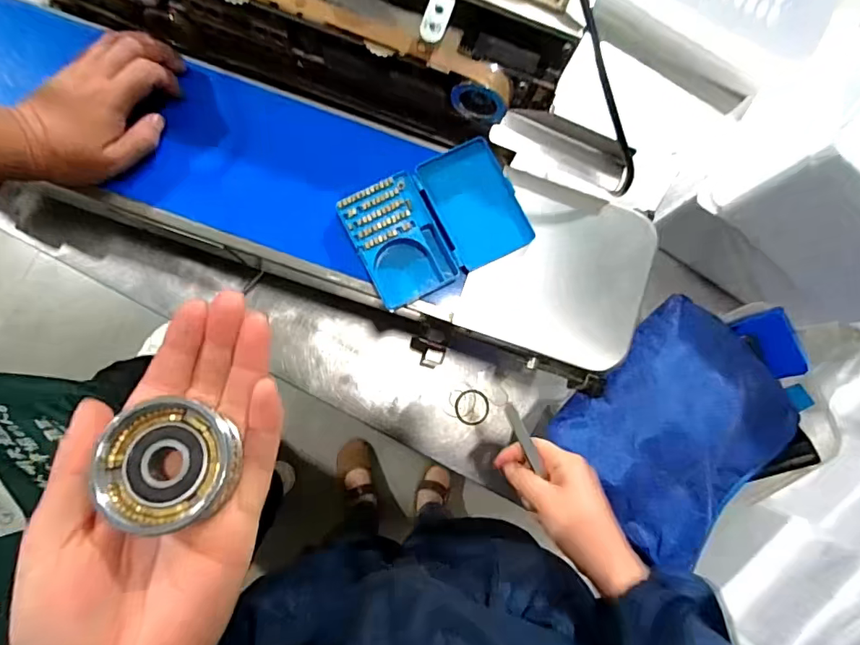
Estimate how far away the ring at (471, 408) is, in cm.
57.6
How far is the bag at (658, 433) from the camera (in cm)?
46.1
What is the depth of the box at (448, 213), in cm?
42.5
